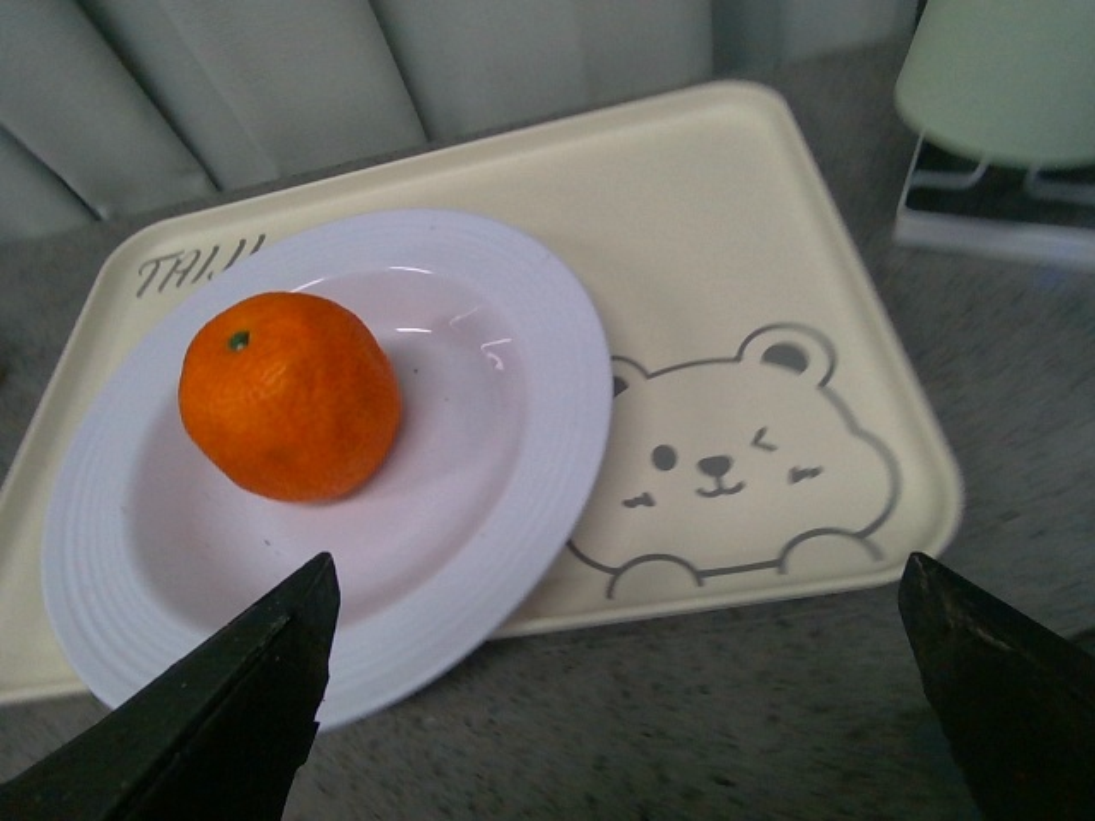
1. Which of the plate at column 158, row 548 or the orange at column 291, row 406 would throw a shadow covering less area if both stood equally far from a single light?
the orange
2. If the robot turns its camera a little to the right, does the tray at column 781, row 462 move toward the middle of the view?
yes
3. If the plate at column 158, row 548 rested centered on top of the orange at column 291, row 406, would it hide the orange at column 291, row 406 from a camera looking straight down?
yes
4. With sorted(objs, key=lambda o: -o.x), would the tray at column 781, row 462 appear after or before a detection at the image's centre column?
before
